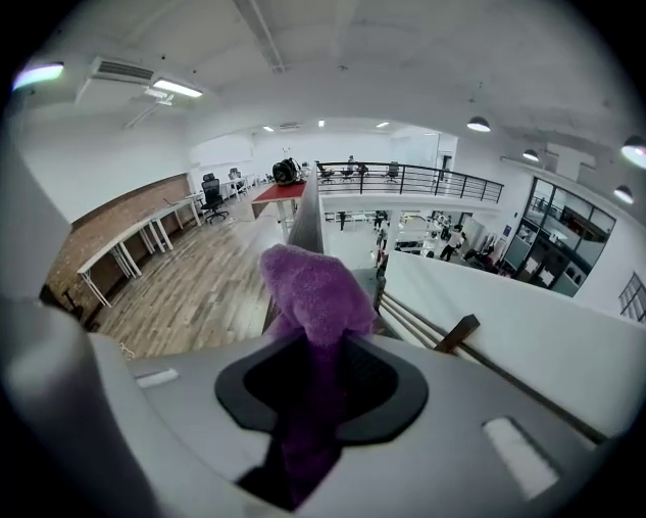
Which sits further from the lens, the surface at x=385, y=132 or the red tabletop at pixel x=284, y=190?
The surface at x=385, y=132
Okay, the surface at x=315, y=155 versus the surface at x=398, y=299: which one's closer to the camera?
The surface at x=398, y=299
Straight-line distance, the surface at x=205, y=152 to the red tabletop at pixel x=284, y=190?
14.8 ft
